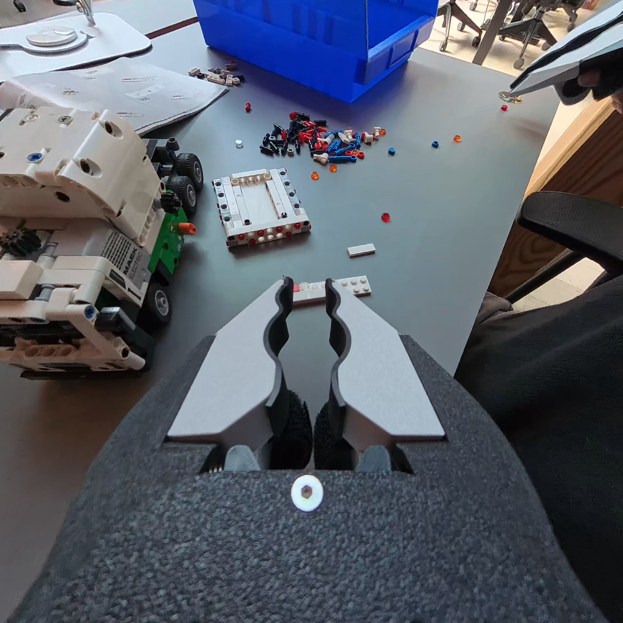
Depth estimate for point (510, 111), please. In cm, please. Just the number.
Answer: 35.9
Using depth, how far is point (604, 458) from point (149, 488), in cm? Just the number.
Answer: 20.3
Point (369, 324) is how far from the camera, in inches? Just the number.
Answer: 4.0
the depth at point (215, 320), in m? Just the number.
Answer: 0.193
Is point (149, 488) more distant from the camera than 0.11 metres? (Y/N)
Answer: N
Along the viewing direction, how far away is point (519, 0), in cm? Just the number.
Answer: 233.6
